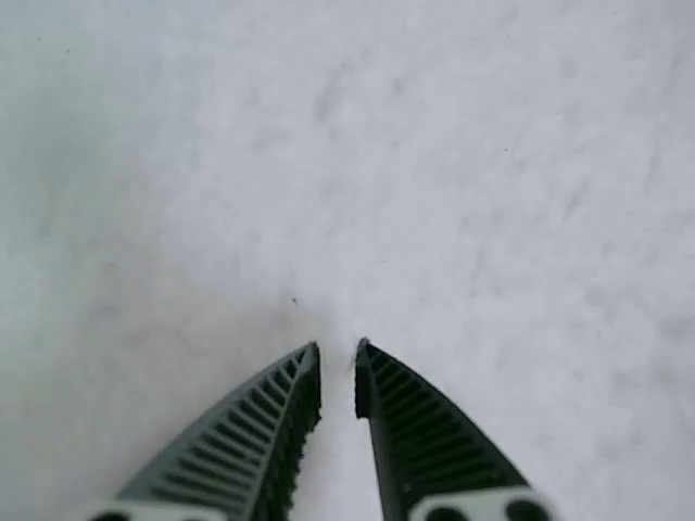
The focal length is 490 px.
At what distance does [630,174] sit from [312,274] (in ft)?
0.338

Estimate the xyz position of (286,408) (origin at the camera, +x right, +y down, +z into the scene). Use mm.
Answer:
(-13, 30, 101)

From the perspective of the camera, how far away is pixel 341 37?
6.62 inches

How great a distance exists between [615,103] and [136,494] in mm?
169

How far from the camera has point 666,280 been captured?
0.144 metres

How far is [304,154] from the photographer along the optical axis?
158 millimetres

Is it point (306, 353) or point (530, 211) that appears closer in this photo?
point (306, 353)

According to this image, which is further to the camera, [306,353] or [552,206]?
[552,206]

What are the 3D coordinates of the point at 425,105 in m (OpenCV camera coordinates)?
(0.025, -0.051, 0.161)

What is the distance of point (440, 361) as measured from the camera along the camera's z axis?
14.1 cm

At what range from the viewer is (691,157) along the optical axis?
15.3cm

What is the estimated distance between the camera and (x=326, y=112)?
16.2 centimetres

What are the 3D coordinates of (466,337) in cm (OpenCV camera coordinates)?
(3.5, 2.1, 14.2)

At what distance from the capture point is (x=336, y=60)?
6.54 inches

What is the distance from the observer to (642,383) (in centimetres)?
13.8

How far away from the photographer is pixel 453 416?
0.098 metres

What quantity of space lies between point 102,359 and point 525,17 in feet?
0.571

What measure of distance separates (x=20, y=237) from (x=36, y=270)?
13mm

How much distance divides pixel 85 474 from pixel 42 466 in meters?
0.013

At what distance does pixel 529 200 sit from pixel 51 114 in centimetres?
15.9
